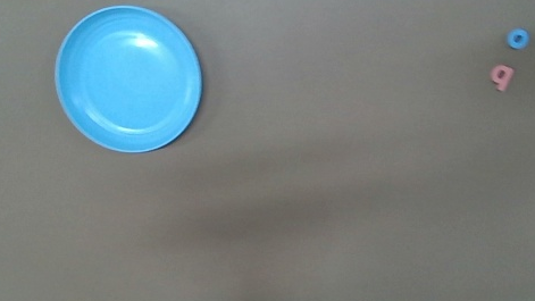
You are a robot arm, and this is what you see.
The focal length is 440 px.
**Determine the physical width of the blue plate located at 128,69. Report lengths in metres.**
around 0.199 metres

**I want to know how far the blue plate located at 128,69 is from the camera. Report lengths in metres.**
around 0.609 metres

